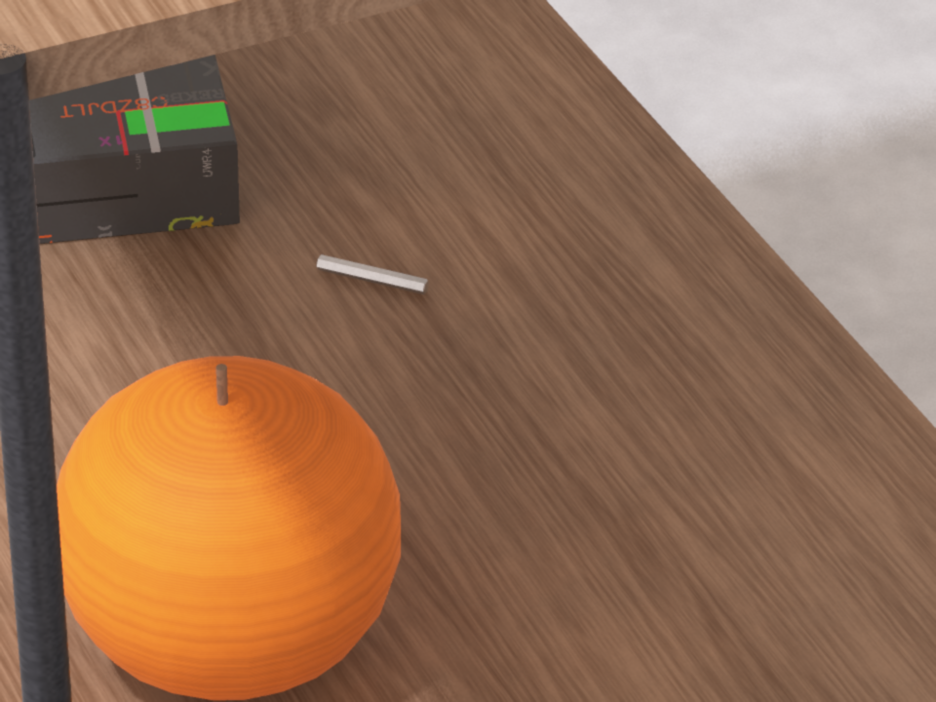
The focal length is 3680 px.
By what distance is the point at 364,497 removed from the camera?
0.839 metres

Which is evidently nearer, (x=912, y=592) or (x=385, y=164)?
(x=912, y=592)

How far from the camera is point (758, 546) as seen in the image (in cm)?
91.7

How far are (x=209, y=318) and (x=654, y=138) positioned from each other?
15.1 cm

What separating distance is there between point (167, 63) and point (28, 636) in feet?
0.383

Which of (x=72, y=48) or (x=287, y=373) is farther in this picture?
(x=287, y=373)

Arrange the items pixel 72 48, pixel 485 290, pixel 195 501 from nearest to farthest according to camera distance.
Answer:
pixel 72 48 → pixel 195 501 → pixel 485 290

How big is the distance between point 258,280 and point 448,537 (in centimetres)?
11.8

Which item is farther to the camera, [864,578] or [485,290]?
[485,290]

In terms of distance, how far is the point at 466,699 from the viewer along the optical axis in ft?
2.859

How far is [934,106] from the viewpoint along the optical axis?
1.577m

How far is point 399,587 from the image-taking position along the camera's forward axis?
0.903 m

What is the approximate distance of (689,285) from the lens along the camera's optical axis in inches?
39.43

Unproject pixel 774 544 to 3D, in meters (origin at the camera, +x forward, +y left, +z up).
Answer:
(0.917, -0.076, -0.048)

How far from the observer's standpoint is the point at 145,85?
102.4 centimetres

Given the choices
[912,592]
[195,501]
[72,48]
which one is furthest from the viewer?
[912,592]

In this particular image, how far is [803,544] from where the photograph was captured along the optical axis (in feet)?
3.010

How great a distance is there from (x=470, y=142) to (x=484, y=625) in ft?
0.672

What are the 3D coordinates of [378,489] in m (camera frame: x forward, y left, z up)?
(0.845, 0.021, -0.032)

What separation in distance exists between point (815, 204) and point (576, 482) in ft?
1.978

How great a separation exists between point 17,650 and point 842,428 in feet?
0.733

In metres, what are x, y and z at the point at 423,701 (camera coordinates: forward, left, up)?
(0.871, 0.010, -0.083)

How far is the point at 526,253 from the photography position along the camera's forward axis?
1012 millimetres
